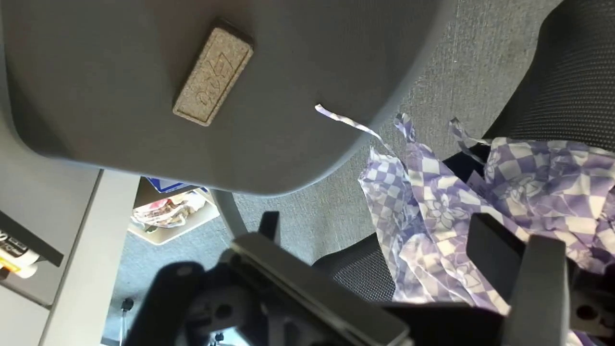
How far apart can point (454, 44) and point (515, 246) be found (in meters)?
1.31

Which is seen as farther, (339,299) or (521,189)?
(521,189)

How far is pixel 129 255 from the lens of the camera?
186.4cm

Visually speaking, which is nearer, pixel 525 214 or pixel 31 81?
pixel 525 214

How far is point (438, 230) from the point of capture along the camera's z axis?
0.26m

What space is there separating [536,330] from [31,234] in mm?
467

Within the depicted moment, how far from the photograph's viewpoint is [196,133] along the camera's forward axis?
1.620 feet

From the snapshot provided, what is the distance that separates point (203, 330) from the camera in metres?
0.10

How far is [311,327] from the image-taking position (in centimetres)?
8.7

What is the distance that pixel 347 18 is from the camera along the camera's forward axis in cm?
41.3

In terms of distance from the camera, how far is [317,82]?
1.525 feet

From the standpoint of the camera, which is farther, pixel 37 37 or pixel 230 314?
pixel 37 37

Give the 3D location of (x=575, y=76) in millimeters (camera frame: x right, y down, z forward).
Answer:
(220, -82, 292)

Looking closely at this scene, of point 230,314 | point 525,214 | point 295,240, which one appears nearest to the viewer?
point 230,314

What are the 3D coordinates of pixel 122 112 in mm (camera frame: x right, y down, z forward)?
(-242, -81, 456)

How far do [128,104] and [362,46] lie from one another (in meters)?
0.30

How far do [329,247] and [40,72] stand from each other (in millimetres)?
1819

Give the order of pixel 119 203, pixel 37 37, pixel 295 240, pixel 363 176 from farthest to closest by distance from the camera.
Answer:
pixel 295 240 > pixel 119 203 > pixel 363 176 > pixel 37 37

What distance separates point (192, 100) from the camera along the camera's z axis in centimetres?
43.1

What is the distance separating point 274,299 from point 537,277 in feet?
0.24

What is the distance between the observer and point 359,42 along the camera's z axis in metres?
0.43

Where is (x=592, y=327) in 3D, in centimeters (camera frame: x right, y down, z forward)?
(9.2, 4.9, 11.5)

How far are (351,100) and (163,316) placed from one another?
44.2 cm
